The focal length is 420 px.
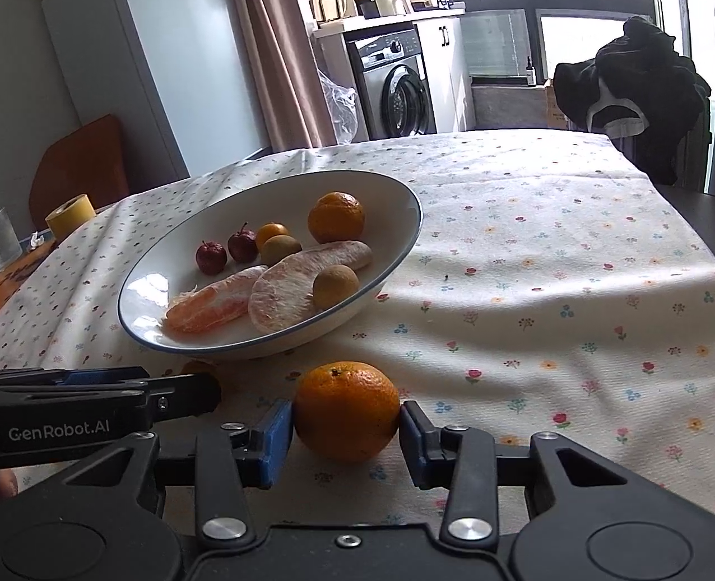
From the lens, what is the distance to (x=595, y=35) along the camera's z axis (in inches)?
75.34

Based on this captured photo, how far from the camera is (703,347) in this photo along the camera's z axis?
15.7 cm

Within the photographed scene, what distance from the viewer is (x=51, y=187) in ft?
3.38

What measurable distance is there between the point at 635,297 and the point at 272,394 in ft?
0.64

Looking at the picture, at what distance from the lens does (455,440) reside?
9.8cm

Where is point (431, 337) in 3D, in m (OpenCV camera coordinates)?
(0.038, 0.024, 0.211)

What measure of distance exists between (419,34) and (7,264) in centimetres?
201.8

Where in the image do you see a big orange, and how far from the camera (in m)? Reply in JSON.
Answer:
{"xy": [347, 410], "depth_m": 0.129}

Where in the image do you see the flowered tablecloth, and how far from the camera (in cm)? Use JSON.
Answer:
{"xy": [533, 286], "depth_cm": 22.1}

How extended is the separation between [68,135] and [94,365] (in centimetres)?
131.7

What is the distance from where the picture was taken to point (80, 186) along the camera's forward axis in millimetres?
1011

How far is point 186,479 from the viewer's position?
0.08 metres

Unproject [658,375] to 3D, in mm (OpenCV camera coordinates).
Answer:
(141, 38, 156)

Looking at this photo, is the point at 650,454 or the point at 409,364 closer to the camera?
the point at 650,454

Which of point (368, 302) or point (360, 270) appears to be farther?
point (360, 270)

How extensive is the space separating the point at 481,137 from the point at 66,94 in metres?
1.38

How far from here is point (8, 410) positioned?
0.08 metres

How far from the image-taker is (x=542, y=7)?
1941mm

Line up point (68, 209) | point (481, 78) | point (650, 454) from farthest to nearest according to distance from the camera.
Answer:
1. point (481, 78)
2. point (68, 209)
3. point (650, 454)
